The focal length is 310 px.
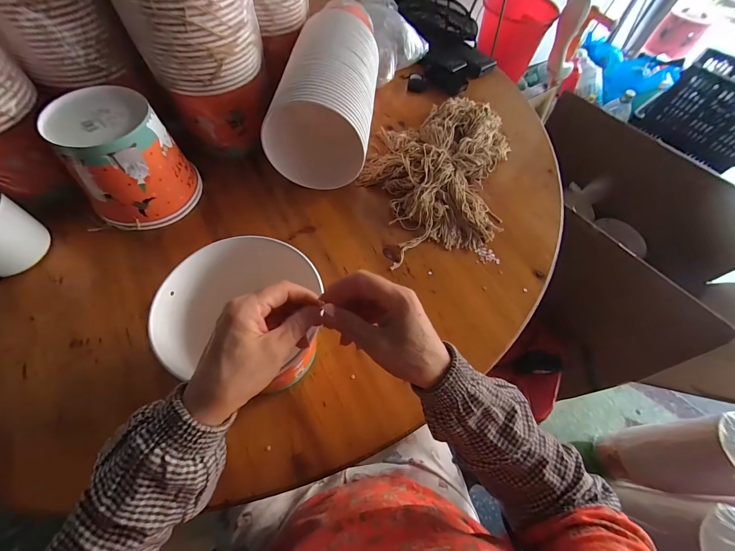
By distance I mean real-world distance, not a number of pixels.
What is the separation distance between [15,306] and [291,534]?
18.89 inches

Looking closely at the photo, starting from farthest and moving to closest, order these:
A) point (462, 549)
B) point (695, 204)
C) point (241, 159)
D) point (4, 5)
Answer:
point (695, 204), point (241, 159), point (4, 5), point (462, 549)

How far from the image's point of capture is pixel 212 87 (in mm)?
471

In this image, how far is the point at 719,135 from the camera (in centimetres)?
133.9

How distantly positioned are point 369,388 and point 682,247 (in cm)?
98.3

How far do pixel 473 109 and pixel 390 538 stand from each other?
70.1cm

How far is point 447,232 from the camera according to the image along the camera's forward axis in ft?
1.755

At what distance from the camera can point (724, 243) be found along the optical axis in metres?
0.725

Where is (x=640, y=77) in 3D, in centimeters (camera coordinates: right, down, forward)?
(152.1, -110.3, 175.2)

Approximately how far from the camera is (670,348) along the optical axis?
65.0cm

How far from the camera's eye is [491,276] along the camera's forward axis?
1.656ft

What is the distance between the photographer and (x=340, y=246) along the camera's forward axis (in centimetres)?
51.9

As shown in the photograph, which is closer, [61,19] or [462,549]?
[462,549]

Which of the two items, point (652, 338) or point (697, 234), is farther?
point (697, 234)

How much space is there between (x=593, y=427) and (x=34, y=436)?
1468mm

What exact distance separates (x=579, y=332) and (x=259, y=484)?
791 mm

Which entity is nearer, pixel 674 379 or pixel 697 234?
pixel 674 379

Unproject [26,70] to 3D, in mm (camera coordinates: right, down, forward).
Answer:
(-472, -283, 435)

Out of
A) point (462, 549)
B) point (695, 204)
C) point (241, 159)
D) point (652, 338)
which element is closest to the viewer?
point (462, 549)

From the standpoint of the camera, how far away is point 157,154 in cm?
44.9

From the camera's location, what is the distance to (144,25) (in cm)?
39.6

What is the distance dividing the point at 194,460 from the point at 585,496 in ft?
1.119

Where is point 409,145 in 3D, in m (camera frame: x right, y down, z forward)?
(0.077, -0.240, 0.580)
